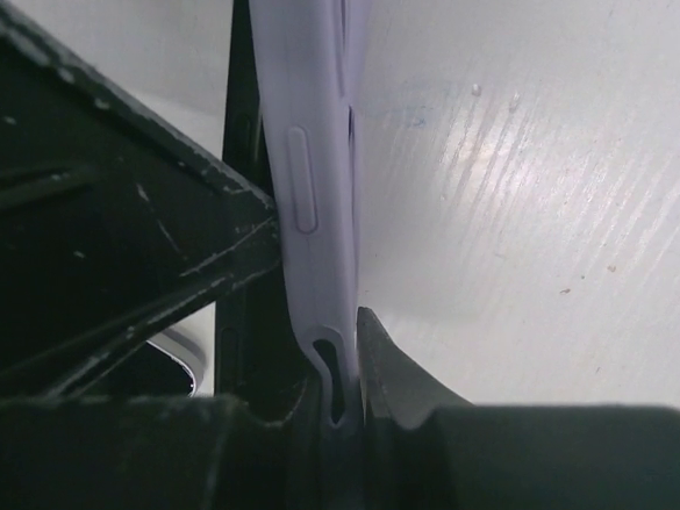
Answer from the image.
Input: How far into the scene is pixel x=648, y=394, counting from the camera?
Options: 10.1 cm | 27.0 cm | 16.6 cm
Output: 16.6 cm
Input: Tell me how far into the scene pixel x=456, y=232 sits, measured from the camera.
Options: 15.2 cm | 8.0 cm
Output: 15.2 cm
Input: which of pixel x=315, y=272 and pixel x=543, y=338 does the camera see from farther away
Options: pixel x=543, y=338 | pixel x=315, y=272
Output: pixel x=543, y=338
